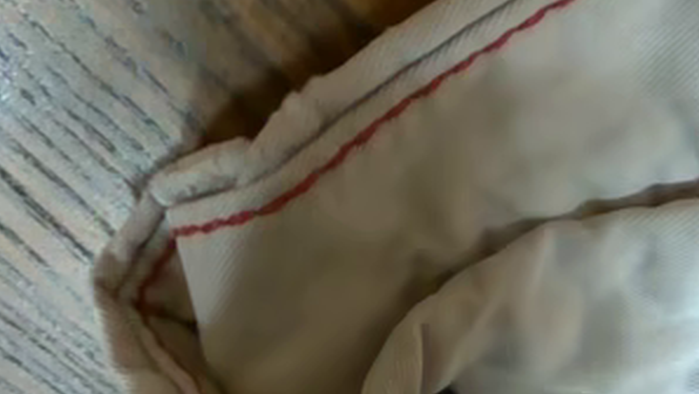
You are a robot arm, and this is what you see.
Work out how far the spot at (137, 123) is from the camera's viewpoint. 84 mm
Need depth of the spot at (97, 87) from the camera. 82 mm
What's the distance to the spot at (179, 369) from the camera position? 92 mm
